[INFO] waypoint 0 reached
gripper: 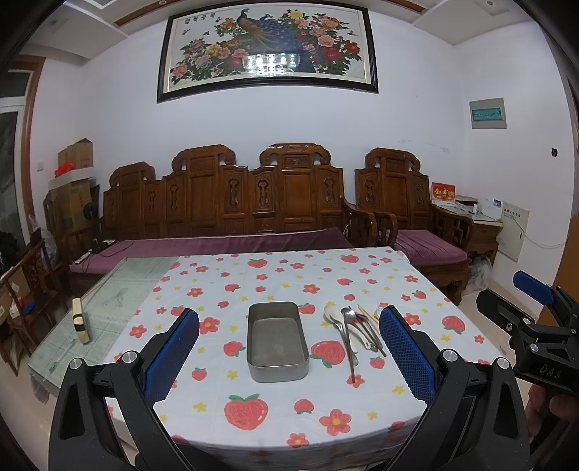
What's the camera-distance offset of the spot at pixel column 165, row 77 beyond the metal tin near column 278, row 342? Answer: 74 centimeters
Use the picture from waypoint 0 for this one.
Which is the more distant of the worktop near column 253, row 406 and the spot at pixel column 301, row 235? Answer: the spot at pixel column 301, row 235
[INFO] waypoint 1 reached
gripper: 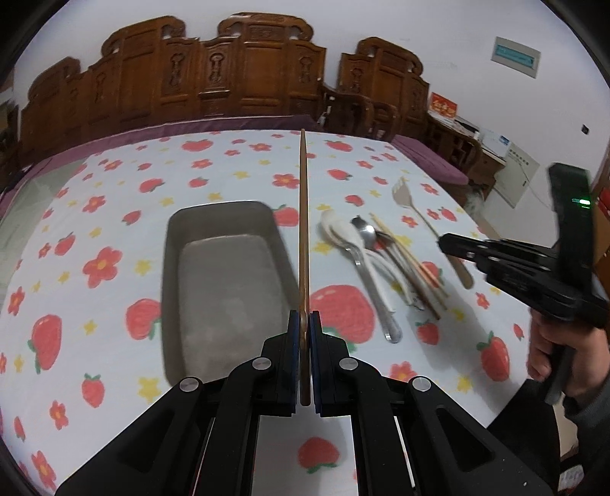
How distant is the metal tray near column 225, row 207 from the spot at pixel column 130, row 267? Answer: 15 centimeters
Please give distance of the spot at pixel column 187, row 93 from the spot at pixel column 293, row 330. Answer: 133 centimeters
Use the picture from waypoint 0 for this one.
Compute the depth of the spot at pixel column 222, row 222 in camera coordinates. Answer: 158 centimeters
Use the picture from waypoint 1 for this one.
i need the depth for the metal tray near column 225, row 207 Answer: 27 centimeters
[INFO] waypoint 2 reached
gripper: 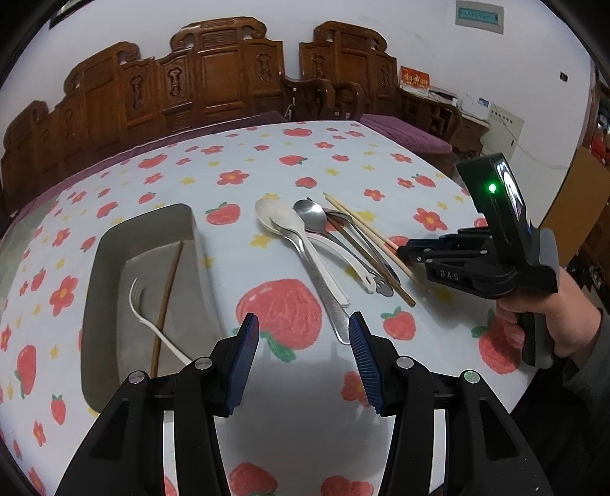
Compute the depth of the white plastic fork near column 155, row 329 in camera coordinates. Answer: 18 centimeters
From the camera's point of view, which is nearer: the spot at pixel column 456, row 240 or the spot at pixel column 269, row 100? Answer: the spot at pixel column 456, row 240
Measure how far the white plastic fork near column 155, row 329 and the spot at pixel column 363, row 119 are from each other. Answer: 128 centimeters
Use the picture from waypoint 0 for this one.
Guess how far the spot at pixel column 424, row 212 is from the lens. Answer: 162 centimeters
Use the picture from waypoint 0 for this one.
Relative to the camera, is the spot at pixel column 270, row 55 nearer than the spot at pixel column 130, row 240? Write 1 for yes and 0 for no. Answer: 1
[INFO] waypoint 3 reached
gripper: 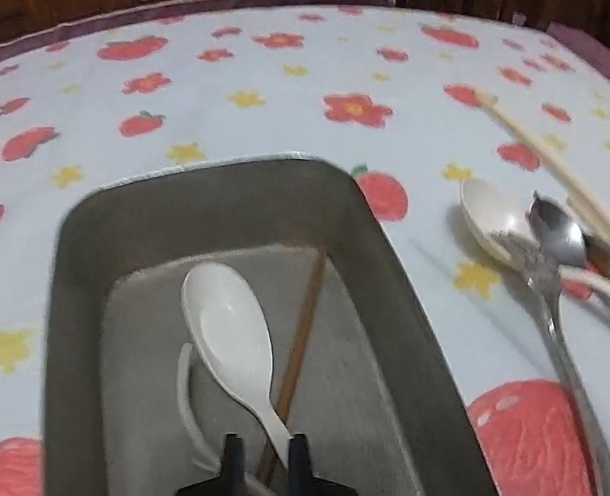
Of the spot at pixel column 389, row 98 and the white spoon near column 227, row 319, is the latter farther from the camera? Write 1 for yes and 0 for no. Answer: 0
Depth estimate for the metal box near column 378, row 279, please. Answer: 17 centimeters
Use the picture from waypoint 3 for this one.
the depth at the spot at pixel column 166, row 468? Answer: 15 centimeters
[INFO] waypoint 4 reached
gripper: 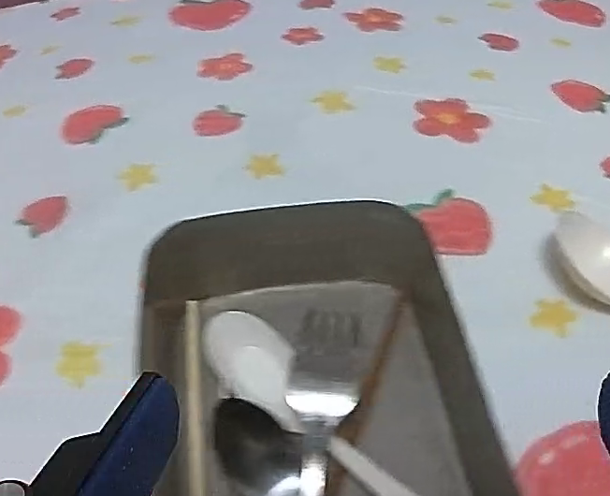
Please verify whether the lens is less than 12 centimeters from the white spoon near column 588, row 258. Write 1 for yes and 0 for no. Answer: 0
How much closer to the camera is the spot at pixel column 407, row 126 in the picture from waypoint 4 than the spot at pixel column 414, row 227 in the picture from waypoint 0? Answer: 125 centimeters
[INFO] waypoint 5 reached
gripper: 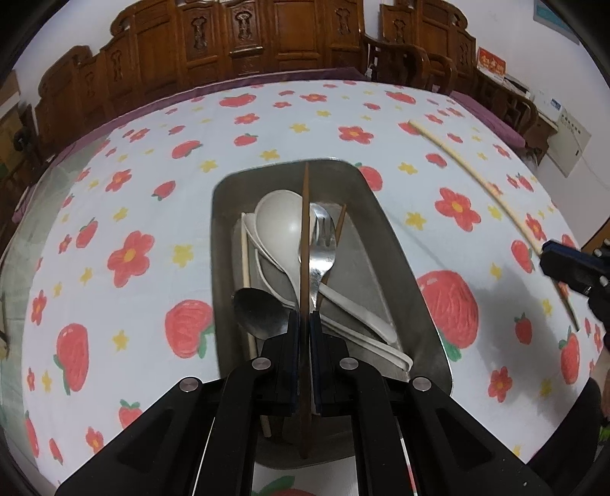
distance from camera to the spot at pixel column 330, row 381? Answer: 7 centimeters
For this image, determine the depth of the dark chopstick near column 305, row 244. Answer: 15 centimeters
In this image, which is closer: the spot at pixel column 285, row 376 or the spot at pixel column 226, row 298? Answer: the spot at pixel column 285, row 376
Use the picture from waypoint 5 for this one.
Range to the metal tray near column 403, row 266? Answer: 14 centimeters
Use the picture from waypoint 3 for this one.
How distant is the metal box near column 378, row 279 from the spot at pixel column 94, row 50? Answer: 46 centimeters
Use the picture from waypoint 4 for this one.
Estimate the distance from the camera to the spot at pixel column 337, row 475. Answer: 22 centimeters
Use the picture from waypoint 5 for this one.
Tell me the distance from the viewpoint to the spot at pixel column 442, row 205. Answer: 24 centimeters
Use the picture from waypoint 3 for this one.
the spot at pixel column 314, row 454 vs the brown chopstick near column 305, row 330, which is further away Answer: the brown chopstick near column 305, row 330
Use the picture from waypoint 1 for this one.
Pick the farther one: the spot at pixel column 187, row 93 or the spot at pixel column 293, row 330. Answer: the spot at pixel column 187, row 93
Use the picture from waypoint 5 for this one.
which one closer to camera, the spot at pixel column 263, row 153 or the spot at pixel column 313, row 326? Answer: the spot at pixel column 313, row 326
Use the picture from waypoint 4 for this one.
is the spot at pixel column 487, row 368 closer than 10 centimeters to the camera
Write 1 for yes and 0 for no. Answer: 0
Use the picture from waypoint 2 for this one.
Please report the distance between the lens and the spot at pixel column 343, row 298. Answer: 22 centimeters
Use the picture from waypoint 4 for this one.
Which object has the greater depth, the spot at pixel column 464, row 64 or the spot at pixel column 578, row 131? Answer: the spot at pixel column 464, row 64
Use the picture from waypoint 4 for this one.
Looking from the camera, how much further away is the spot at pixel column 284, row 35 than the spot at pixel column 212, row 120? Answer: 9 centimeters
